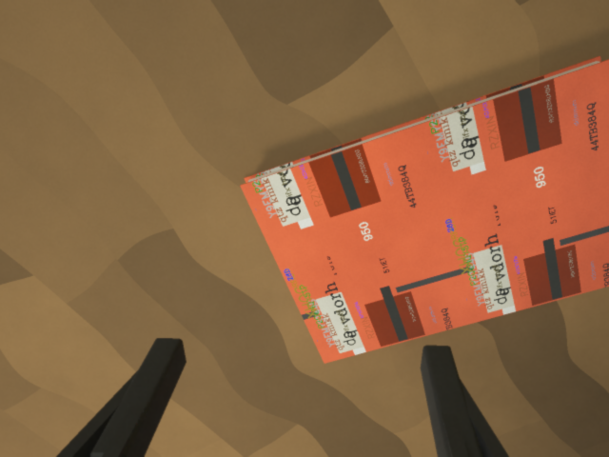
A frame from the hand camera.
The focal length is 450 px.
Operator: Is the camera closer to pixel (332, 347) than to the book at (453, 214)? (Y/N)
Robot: N
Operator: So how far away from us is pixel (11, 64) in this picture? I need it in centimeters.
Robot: About 21.6 centimeters.
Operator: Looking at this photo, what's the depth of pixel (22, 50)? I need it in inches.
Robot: Estimated at 8.4 inches.
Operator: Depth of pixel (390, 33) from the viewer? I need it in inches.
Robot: Roughly 7.8 inches from the viewpoint.
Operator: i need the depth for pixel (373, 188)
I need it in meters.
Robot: 0.219 meters or so.
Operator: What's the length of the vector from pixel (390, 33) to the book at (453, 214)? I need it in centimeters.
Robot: roughly 9.2 centimeters
